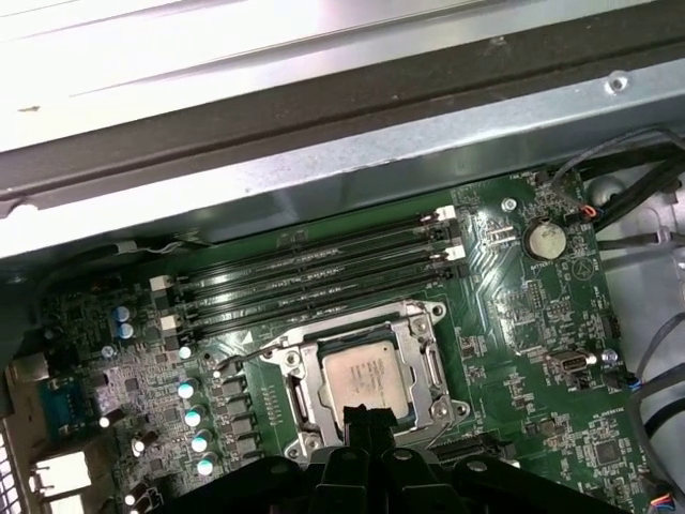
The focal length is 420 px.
Input: What is the Euclidean distance between the case wall at pixel (x=322, y=171) and the spot at pixel (x=137, y=283) (inches)?
Output: 7.1 inches
Input: Give the depth of the case wall at pixel (x=322, y=171) relative to the camera. I need it in inches.
Output: 3.1 inches
Input: Estimate, in the real 3D scene, the distance from the spot at pixel (x=124, y=365) to the spot at pixel (x=348, y=312). I need it in inches.
Output: 4.8 inches
